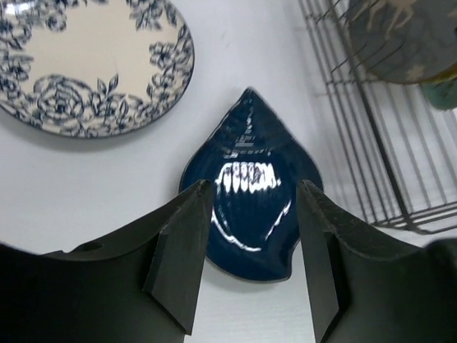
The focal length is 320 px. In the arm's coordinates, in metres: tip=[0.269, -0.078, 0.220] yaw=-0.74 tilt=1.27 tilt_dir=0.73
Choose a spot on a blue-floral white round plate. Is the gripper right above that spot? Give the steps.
Blue-floral white round plate: pixel (97, 47)
Where the gripper would land: (201, 235)
Error right in the image ≈ -0.132 m
Error up in the image ≈ 0.204 m
Image right, in the arm's axes = (cos(yaw), sin(yaw)) = (cos(-0.74), sin(-0.74)) = (0.738, -0.674)
Image up, in the arm's axes = (-sin(yaw), cos(yaw)) = (0.674, 0.738)
Move = error right · image right + error up · image up = -0.132 · (0.738, -0.674) + 0.204 · (0.674, 0.738) = (0.040, 0.240) m
Goal = tip + move = (0.269, -0.078) + (0.040, 0.240) = (0.309, 0.162) m
Distance to move = √(0.040² + 0.240²) = 0.243 m
Lined up (within 0.02 m)? 0.243 ≥ 0.02, so no
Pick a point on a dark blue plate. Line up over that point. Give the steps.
Dark blue plate: pixel (255, 162)
Where the gripper would land: (201, 235)
Error right in the image ≈ 0.051 m
Error up in the image ≈ 0.076 m
Image right, in the arm's axes = (cos(yaw), sin(yaw)) = (cos(-0.74), sin(-0.74)) = (0.738, -0.674)
Image up, in the arm's axes = (-sin(yaw), cos(yaw)) = (0.674, 0.738)
Move = error right · image right + error up · image up = 0.051 · (0.738, -0.674) + 0.076 · (0.674, 0.738) = (0.089, 0.022) m
Goal = tip + move = (0.269, -0.078) + (0.089, 0.022) = (0.358, -0.056) m
Distance to move = √(0.089² + 0.022²) = 0.092 m
Already lined up (within 0.02 m)? 0.092 ≥ 0.02, so no
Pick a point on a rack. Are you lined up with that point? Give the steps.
Rack: pixel (428, 170)
Where the gripper would land: (201, 235)
Error right in the image ≈ 0.321 m
Error up in the image ≈ 0.098 m
Image right, in the arm's axes = (cos(yaw), sin(yaw)) = (cos(-0.74), sin(-0.74)) = (0.738, -0.674)
Image up, in the arm's axes = (-sin(yaw), cos(yaw)) = (0.674, 0.738)
Move = error right · image right + error up · image up = 0.321 · (0.738, -0.674) + 0.098 · (0.674, 0.738) = (0.303, -0.144) m
Goal = tip + move = (0.269, -0.078) + (0.303, -0.144) = (0.572, -0.222) m
Distance to move = √(0.303² + (-0.144)²) = 0.335 m
Lined up (within 0.02 m)? 0.335 ≥ 0.02, so no
